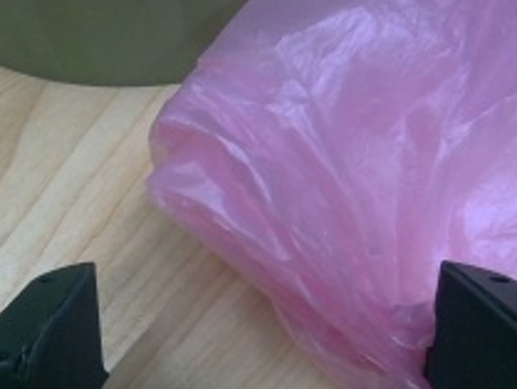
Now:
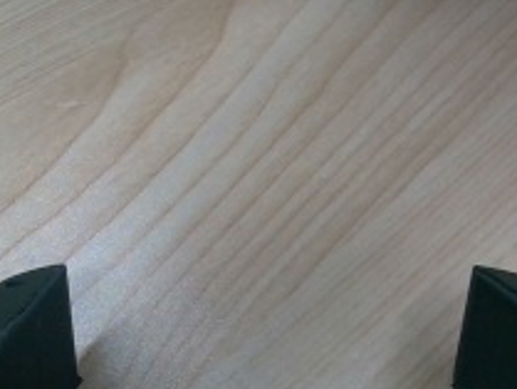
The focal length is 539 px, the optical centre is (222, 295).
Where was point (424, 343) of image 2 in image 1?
out of view
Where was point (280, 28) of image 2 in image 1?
[75, 143]
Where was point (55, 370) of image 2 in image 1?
on the gripper
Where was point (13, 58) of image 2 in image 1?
out of view
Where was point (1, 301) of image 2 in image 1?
on the gripper
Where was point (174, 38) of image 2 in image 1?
out of view
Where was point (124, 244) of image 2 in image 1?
out of view
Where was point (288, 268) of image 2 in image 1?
out of view
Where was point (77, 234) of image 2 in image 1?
out of view
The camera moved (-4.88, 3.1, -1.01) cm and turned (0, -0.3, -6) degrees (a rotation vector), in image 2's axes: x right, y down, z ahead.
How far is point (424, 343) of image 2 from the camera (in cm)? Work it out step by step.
In image 1: out of view, so can't triangulate
Depth: about 10.7 cm
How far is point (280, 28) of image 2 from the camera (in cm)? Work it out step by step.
In image 1: (75, 143)
Lens distortion: small
Corrected for the turn = (75, 143) rotated by (0, 0.3, 6) degrees = (95, 129)
Disparity in x = 95 - 280 = -185 px
Pixels from centre = 95 - 222 = -127 px
Depth = (focal length * move right - pixels from centre * move ahead) / disparity = (539 * (-4.88) - (-127) * (-1.01)) / (-185) = (-2630.32 - 128.27) / (-185) = -2758.59 / (-185) = 14.9 cm
